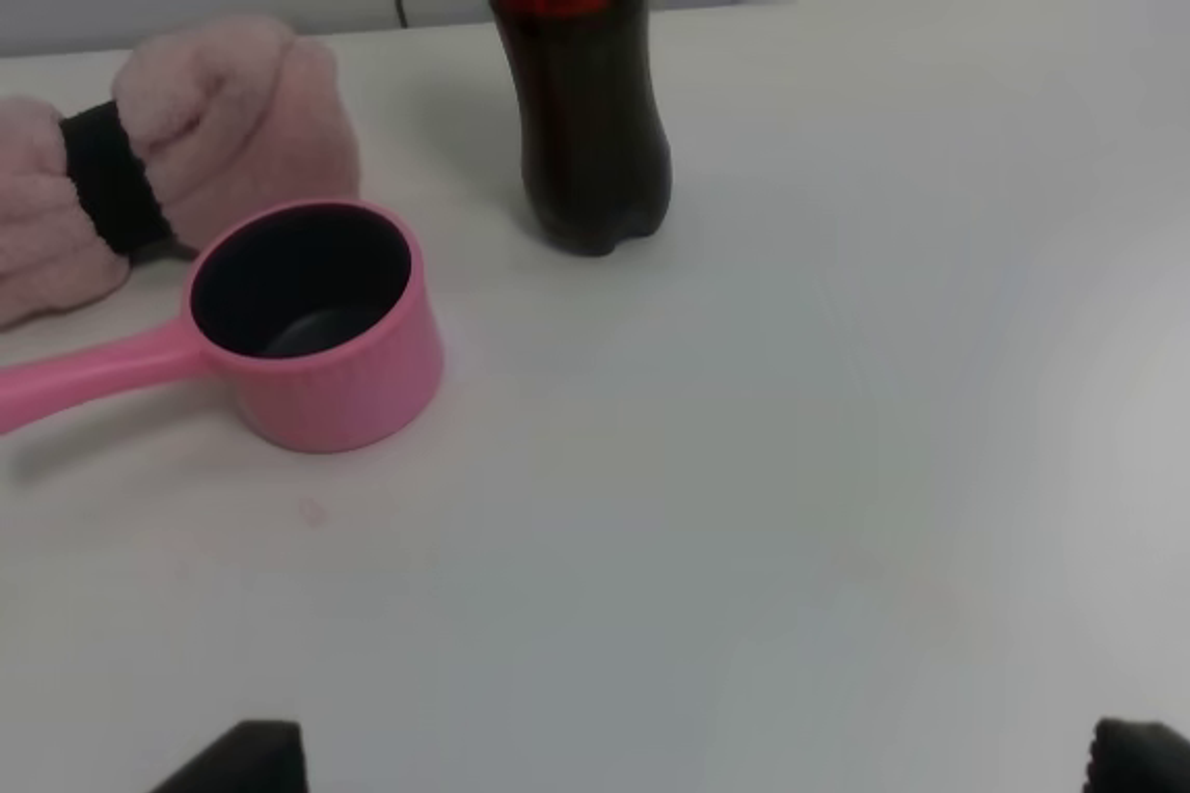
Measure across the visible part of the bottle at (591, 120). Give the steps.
Actual size ≈ 5.6 cm
Edges: (523, 131), (656, 110)
Size in pixels = sqrt((656 - 523)^2 + (131 - 110)^2) = 135 px
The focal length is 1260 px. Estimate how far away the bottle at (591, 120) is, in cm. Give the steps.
Distance = focal length * actual size / size in pixels = 1260 * 5.6 / 135 = 52.3 cm
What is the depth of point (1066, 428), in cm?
48.2
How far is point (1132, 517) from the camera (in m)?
0.46
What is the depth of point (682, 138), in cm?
60.2
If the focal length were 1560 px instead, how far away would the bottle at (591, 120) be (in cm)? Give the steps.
Distance = focal length * actual size / size in pixels = 1560 * 5.6 / 135 = 64.7 cm
